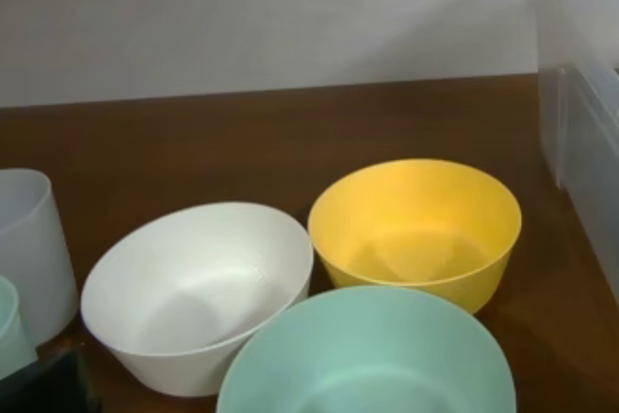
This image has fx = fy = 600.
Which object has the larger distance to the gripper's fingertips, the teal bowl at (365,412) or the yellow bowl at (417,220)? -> yellow bowl
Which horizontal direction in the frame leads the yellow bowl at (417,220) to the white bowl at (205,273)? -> left
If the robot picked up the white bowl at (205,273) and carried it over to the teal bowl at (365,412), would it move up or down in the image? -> down
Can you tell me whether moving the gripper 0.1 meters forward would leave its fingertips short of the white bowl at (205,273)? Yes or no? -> Yes.
